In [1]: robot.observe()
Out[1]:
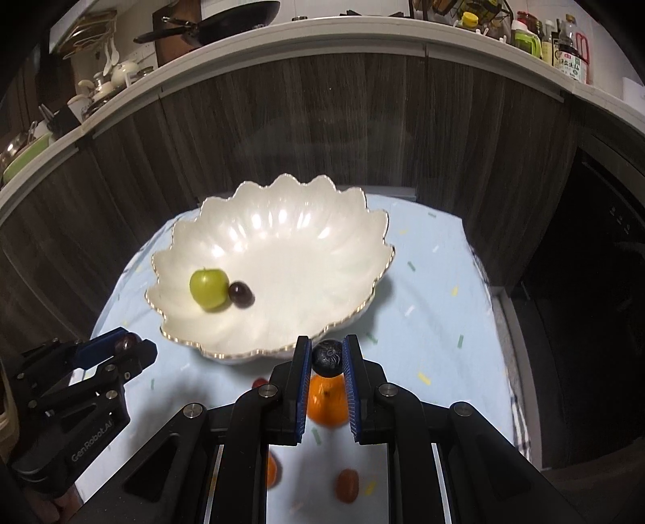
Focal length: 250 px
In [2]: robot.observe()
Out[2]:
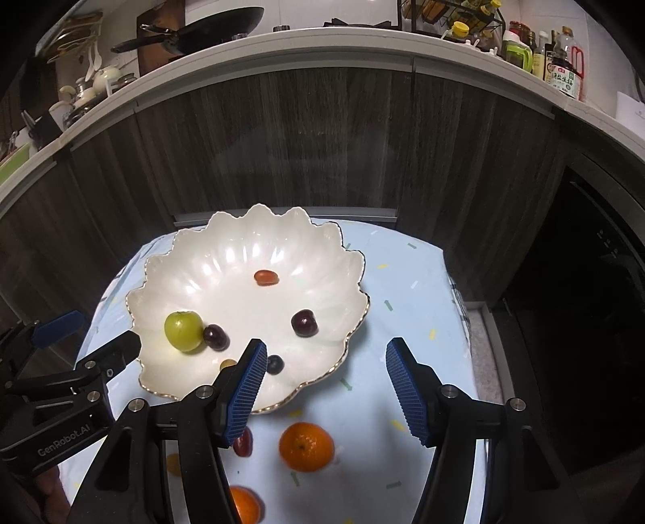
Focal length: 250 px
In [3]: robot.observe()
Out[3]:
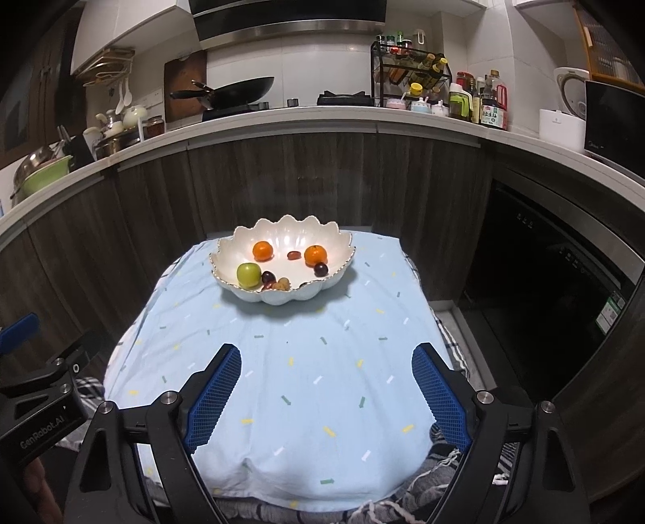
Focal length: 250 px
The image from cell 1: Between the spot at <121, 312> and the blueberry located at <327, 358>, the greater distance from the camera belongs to the spot at <121, 312>.
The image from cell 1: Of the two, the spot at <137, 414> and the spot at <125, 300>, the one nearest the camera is the spot at <137, 414>.
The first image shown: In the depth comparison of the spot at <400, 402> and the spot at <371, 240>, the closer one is the spot at <400, 402>.
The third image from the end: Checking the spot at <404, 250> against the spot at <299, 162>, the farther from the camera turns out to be the spot at <299, 162>.
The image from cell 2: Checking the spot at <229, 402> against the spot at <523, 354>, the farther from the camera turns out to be the spot at <523, 354>.
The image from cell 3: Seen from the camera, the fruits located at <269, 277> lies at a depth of four hundred fifty-eight millimetres.
